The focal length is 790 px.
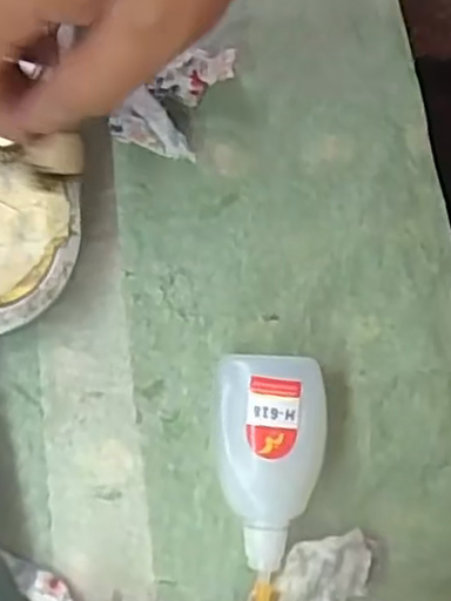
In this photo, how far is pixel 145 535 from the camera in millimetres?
333

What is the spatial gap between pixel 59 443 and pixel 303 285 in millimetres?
122

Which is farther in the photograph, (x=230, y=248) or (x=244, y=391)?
(x=230, y=248)

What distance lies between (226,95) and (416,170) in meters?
0.09

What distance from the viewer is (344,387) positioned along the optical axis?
341 mm

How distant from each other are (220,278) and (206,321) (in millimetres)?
19

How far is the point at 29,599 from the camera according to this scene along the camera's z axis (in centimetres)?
32.3

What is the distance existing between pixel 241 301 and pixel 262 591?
11.3 cm

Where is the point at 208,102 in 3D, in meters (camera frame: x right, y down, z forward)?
(-0.008, -0.091, 0.355)

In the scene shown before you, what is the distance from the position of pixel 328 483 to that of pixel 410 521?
35 millimetres

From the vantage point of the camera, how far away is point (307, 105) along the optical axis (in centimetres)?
36.0

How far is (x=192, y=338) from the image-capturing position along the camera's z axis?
0.34 metres

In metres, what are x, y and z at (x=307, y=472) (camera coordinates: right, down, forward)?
(0.031, 0.064, 0.312)

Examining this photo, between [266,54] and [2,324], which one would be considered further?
[266,54]

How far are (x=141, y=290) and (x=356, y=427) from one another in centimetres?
10.7

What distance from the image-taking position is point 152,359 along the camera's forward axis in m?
0.34

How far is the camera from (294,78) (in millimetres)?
363

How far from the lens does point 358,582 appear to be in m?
0.32

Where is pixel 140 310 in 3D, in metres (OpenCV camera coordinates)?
(-0.037, 0.004, 0.343)

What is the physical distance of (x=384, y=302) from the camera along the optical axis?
1.131 ft
